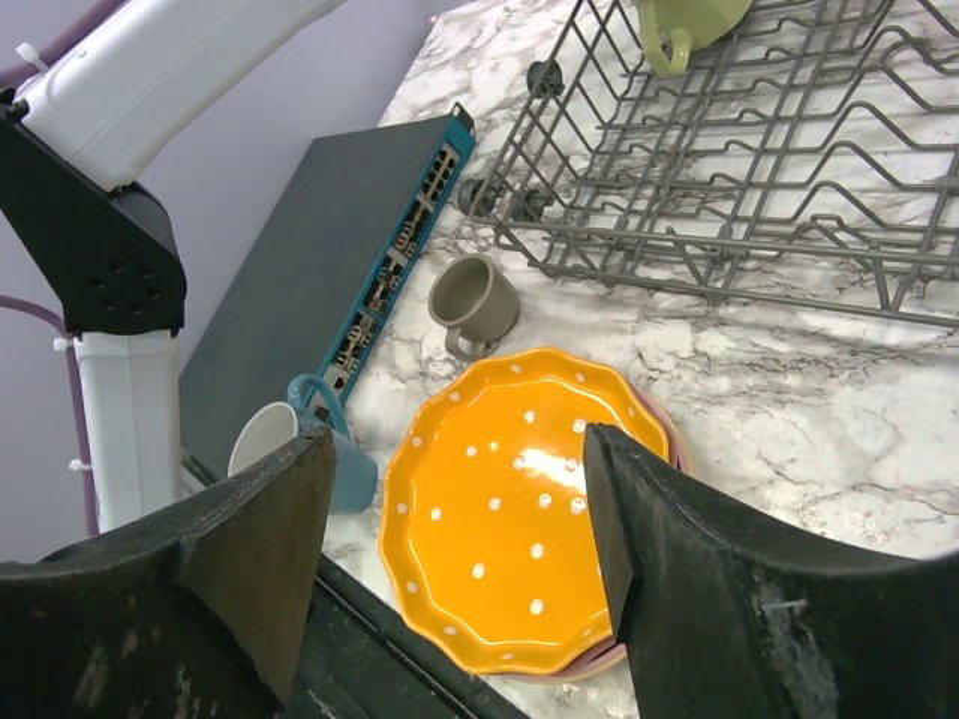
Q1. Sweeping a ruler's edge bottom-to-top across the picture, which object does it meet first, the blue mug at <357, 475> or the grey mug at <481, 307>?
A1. the blue mug

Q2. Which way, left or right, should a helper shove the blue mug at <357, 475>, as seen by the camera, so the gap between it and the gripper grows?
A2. left

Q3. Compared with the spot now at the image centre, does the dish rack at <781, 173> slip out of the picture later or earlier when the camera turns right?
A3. later

